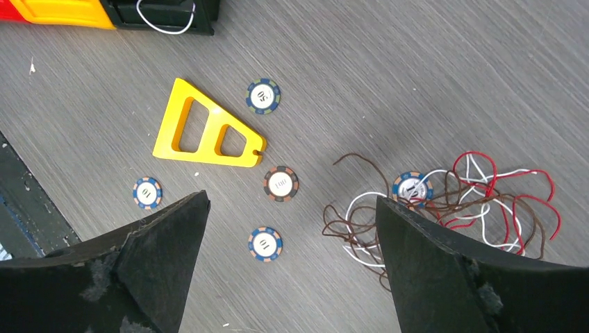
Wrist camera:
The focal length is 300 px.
**I want a half-size crop that excludes the yellow triangle. Which half do I discard, left or right?**
Left.

**To approach the yellow triangle, should a gripper at the image's centre head right or left in the picture?**
Left.

**Using clock directions with 12 straight ahead, is the yellow bin at pixel [83, 13] nearer 9 o'clock or 3 o'clock for someone behind the camera facing the same way?**
9 o'clock.

